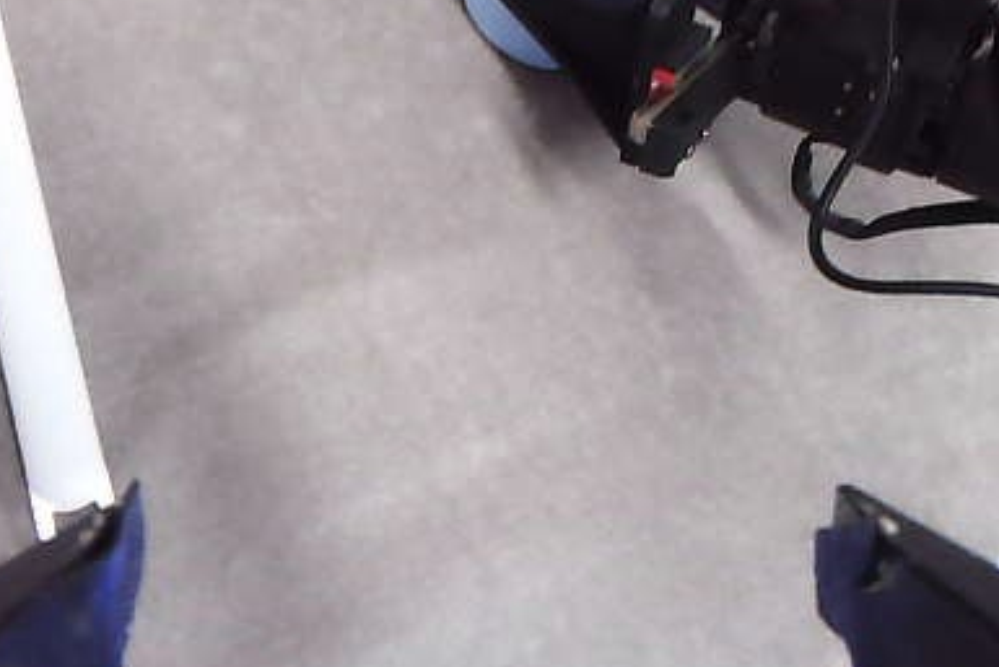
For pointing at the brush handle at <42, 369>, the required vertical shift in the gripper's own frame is down.
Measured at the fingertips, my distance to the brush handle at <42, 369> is 0.199 metres.
